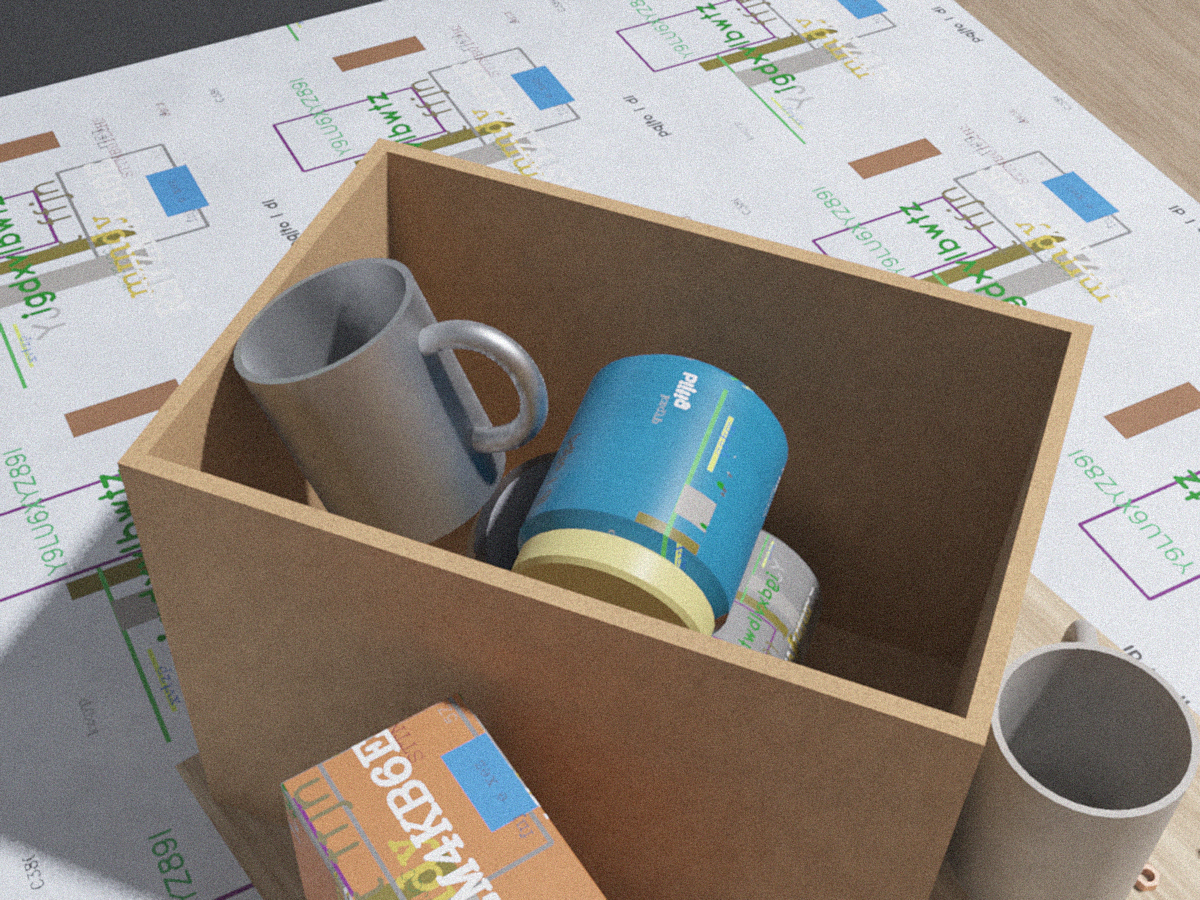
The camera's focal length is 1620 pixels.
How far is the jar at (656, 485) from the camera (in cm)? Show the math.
True span ≈ 8.0 cm
Edges: (559, 449), (761, 525)
Span in the image = √((761 − 559)² + (525 − 449)²) = 216 px
Depth = focal length × true span ÷ span in the image = 1620 × 8.0 ÷ 216 = 60.0 cm
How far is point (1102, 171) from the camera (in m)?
1.042
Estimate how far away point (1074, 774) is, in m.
0.723
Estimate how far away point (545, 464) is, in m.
0.664
